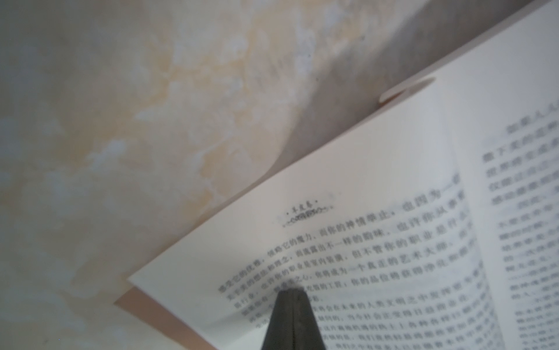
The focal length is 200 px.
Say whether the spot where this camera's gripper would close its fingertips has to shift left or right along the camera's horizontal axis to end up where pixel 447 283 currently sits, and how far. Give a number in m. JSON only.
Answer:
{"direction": "right", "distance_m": 0.063}

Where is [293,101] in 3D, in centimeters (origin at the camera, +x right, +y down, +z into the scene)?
(0.4, -2.5, 6.9)

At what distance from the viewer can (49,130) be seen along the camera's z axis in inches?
2.49

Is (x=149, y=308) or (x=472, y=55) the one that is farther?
(x=149, y=308)

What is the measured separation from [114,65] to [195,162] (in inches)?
1.41

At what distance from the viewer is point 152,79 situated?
62 mm

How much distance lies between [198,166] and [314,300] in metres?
0.073

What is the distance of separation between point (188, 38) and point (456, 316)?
136 millimetres

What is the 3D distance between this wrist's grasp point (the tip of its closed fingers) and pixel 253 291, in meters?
0.016

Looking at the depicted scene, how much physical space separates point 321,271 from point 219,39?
8.7 cm

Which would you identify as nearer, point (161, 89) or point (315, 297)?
point (161, 89)

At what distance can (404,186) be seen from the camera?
0.066 meters

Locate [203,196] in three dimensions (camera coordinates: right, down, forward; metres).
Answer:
(-0.030, 0.007, 0.075)

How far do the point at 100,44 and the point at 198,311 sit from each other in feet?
0.329

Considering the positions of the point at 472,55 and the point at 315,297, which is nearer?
the point at 472,55

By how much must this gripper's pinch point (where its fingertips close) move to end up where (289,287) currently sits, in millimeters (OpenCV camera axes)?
(4, -5, -9)

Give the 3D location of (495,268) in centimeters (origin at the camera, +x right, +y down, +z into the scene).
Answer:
(9.4, 3.7, 8.5)

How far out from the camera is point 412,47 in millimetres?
67

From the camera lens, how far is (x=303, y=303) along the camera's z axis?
8.1 centimetres

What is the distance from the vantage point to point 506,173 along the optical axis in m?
0.071

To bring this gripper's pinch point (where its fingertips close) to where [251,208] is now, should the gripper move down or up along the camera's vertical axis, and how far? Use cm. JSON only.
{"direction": "up", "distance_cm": 3.9}

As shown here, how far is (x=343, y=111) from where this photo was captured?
0.234ft

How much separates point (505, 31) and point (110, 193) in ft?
0.457

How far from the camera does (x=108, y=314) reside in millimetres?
86

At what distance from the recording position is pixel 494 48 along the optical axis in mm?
60
